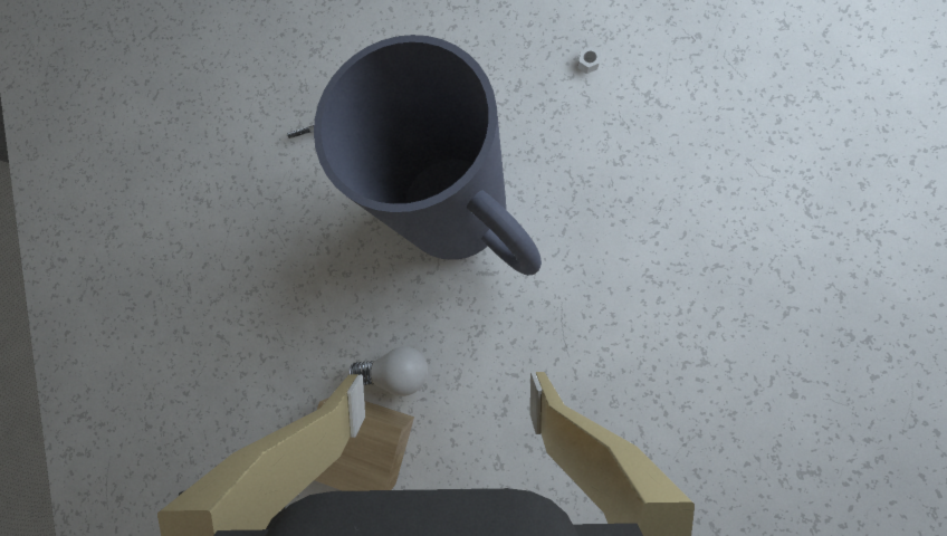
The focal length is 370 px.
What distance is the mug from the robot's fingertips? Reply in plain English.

Around 0.141 m to the mug.

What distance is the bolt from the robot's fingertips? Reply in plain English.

Around 0.211 m to the bolt.

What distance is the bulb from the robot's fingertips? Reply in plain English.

Around 0.059 m to the bulb.

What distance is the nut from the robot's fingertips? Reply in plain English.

Around 0.229 m to the nut.

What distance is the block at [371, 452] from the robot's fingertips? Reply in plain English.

Around 0.081 m to the block at [371, 452].

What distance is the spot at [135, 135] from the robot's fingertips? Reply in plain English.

Around 0.315 m to the spot at [135, 135].

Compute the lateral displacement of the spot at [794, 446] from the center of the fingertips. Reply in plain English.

About 0.187 m right.

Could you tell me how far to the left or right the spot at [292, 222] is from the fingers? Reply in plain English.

Should be 0.113 m left.

